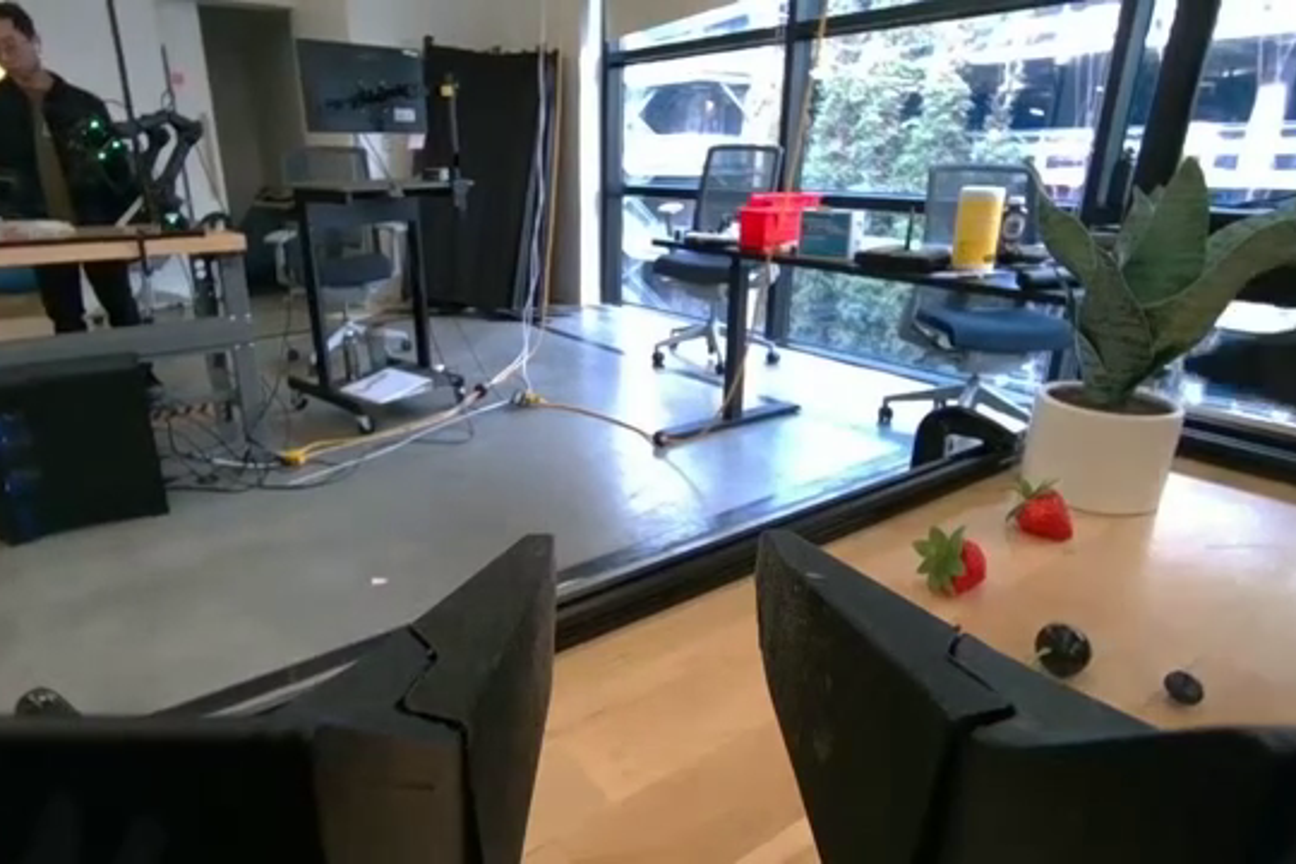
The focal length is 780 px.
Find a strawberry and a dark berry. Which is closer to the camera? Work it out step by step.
Strawberry: pixel (954, 562), depth ~ 45.2 cm
Dark berry: pixel (1059, 639), depth ~ 39.0 cm
Comparison: 39.0 < 45.2
Closer: dark berry
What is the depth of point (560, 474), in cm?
271.8
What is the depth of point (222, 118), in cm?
375.6
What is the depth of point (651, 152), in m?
4.511
